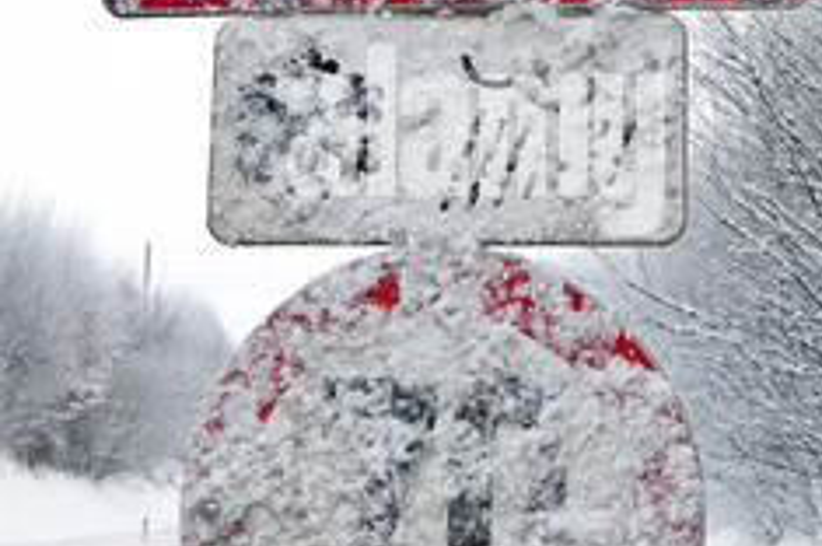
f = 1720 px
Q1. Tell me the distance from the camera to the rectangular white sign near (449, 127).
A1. 2.16 metres

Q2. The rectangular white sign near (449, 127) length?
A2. 0.59 metres

